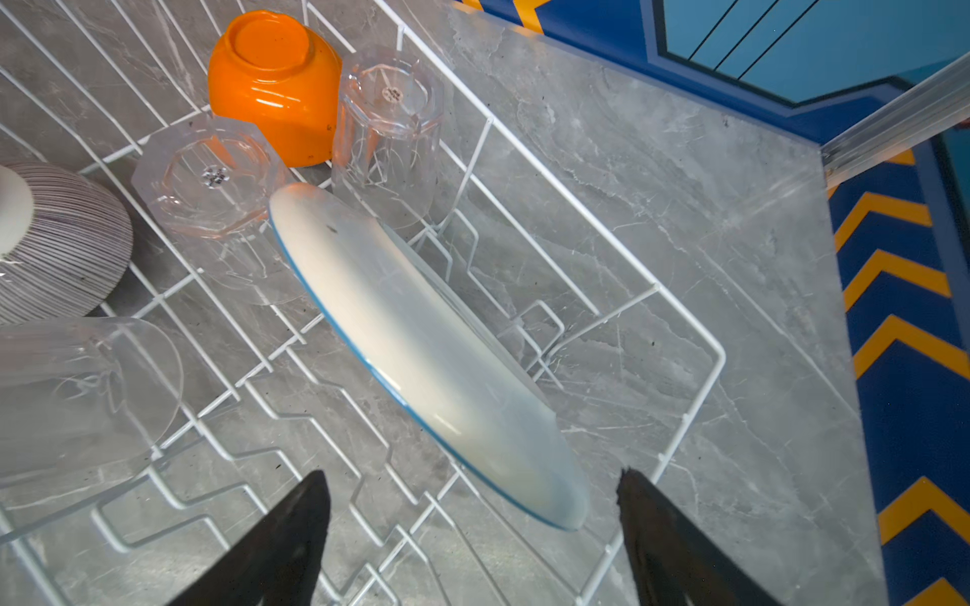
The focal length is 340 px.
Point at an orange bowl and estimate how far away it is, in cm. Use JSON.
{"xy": [274, 66], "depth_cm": 24.0}
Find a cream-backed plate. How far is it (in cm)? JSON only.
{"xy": [436, 358], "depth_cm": 9.5}
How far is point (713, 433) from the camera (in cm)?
31.4
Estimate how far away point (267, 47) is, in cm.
24.3
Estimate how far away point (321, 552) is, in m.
0.090
